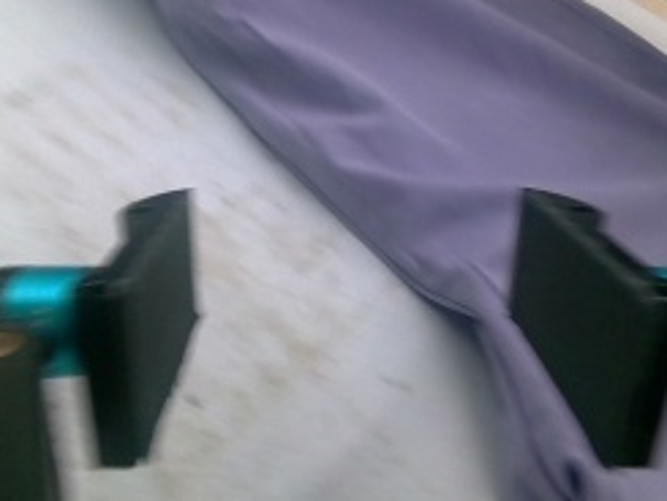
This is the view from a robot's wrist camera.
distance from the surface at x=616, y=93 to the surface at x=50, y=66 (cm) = 22
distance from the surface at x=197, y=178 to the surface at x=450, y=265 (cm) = 8
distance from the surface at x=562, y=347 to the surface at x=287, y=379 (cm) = 7
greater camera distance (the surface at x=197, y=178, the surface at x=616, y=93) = surface at x=616, y=93
